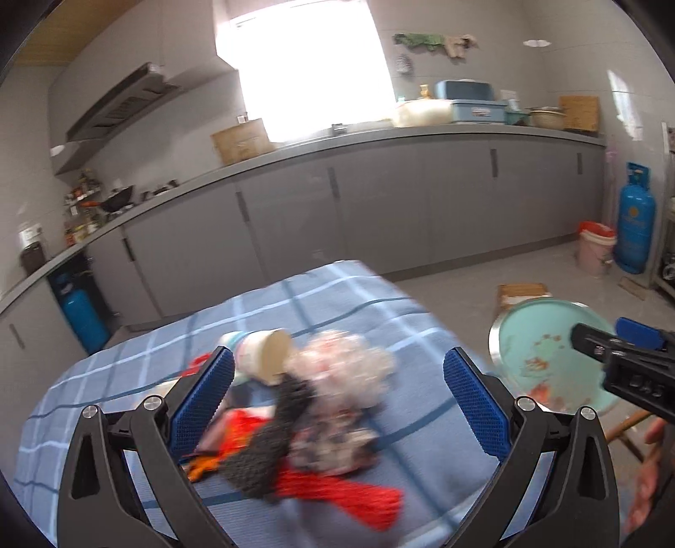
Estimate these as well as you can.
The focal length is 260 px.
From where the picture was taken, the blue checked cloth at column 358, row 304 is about 410 mm away.
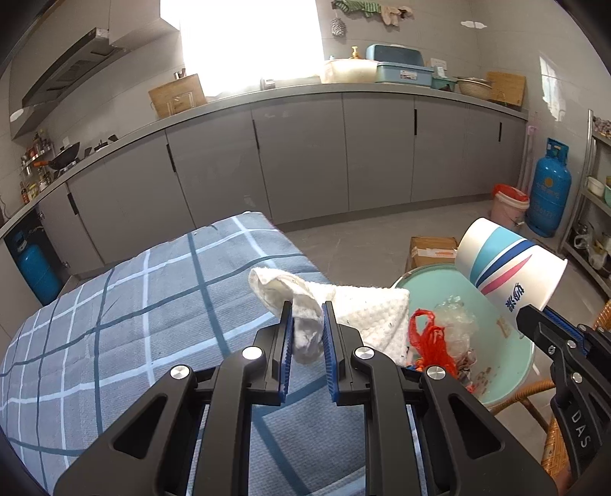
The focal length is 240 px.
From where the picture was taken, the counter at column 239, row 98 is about 849 mm away.
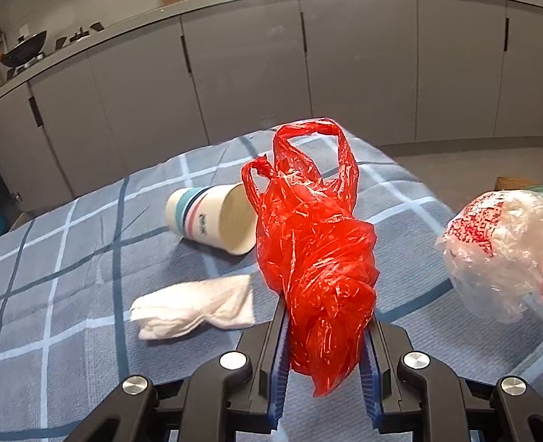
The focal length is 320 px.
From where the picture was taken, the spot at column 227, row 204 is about 289 mm away.
